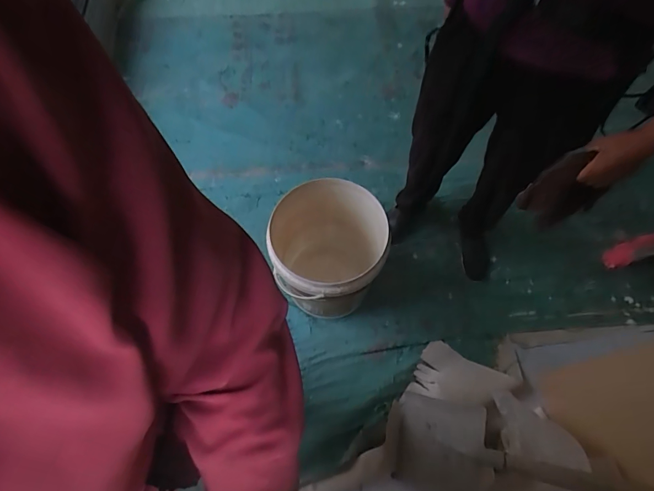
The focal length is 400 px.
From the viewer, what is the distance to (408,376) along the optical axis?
117.6 centimetres

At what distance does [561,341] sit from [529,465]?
58.4cm

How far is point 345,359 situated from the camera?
1.224 metres

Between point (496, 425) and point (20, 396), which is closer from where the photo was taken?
point (20, 396)

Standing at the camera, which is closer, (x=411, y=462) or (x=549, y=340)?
(x=411, y=462)

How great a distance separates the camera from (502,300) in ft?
4.181

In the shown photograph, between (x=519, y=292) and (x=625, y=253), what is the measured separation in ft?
1.076

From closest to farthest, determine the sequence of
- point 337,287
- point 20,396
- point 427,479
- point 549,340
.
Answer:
point 20,396 → point 337,287 → point 427,479 → point 549,340

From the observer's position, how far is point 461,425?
3.330 ft

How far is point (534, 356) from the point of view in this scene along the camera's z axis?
1.184 meters

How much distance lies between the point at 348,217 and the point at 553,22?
698 mm

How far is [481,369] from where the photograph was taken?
45.09 inches

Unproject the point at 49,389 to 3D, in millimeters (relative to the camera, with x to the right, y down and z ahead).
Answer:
(-117, 61, 170)

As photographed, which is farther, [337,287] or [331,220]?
[331,220]

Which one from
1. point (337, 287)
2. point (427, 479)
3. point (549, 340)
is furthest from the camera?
point (549, 340)

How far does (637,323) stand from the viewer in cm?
123.8

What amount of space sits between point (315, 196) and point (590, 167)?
0.697m

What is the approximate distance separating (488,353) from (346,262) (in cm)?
52.5

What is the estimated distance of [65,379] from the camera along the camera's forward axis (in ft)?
0.567

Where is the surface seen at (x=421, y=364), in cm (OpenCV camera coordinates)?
(27.8, 34.9, 118.0)

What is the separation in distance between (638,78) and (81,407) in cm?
83.7

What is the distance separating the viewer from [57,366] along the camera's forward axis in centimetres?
16.8

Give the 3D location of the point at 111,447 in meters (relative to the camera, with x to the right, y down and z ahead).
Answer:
(-0.108, 0.101, 0.202)
